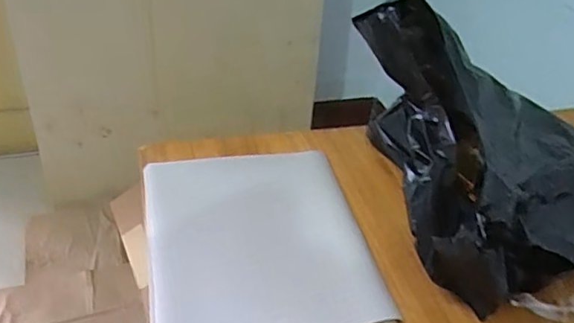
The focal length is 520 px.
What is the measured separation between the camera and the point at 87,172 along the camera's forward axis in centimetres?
112.8

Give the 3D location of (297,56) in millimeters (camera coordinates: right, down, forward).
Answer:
(23, -224, 1119)

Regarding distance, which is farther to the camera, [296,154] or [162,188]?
[296,154]

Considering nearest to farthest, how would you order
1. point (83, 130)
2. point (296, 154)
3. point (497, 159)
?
point (497, 159) → point (296, 154) → point (83, 130)

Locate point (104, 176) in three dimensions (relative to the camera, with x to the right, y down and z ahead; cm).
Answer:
(-40.2, 3.2, 115.0)

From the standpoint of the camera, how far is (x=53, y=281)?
1014 mm

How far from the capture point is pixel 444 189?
0.525 metres

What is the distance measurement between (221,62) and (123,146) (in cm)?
27.9

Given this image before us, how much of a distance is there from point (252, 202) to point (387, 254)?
0.153 meters

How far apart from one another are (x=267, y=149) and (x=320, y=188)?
10.1 cm

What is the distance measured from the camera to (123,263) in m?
1.020

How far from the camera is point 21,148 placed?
117.6 centimetres

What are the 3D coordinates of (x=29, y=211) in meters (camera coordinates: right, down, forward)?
(-0.557, 0.108, 1.127)

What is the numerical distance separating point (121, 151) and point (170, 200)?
62.9 cm

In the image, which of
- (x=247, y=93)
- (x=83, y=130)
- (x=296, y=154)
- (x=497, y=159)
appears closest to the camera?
(x=497, y=159)

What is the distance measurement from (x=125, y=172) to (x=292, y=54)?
453 mm

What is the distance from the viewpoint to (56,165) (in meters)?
1.093

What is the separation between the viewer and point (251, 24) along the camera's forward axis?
1076 millimetres

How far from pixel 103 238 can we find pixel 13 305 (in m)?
0.205

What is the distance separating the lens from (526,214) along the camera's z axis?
502mm

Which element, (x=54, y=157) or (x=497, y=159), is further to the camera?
(x=54, y=157)

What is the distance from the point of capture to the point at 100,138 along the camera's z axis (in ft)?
3.609
